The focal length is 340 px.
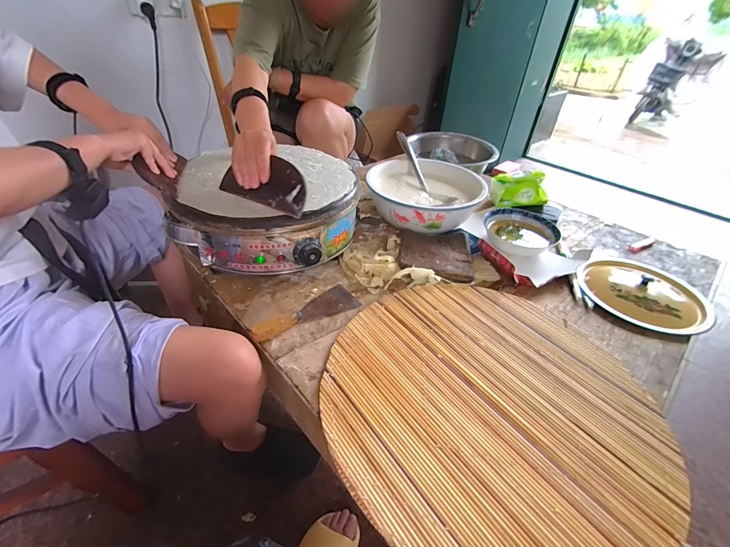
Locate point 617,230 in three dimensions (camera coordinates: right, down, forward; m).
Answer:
(0.657, -0.112, 0.877)

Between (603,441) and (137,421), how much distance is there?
62.9 cm

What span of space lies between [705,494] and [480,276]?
29.96 inches

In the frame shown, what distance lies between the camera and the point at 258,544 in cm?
35.1

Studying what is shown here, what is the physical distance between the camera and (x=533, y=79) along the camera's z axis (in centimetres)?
221.2

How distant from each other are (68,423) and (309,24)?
101.7 cm

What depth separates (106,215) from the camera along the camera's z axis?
2.540 ft

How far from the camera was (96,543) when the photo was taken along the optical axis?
0.738 metres

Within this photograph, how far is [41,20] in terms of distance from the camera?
928mm

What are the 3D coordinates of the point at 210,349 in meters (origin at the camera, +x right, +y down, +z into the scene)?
(-0.214, 0.106, 0.469)

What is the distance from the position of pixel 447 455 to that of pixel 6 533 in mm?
1022

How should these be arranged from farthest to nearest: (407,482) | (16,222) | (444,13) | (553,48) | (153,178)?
(553,48) → (444,13) → (153,178) → (16,222) → (407,482)

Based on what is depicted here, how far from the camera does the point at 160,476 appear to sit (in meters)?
0.836

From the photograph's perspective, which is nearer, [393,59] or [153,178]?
[153,178]

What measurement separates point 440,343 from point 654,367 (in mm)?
337

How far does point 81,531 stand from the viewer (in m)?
0.752

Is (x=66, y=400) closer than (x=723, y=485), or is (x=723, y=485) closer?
(x=66, y=400)

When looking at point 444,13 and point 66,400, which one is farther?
point 444,13

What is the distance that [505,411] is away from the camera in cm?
45.6

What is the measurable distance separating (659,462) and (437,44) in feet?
7.637

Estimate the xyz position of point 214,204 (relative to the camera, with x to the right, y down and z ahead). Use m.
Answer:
(-0.273, -0.125, 0.614)

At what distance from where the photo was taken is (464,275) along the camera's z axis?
677 mm

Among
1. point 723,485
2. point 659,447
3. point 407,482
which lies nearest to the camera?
point 407,482
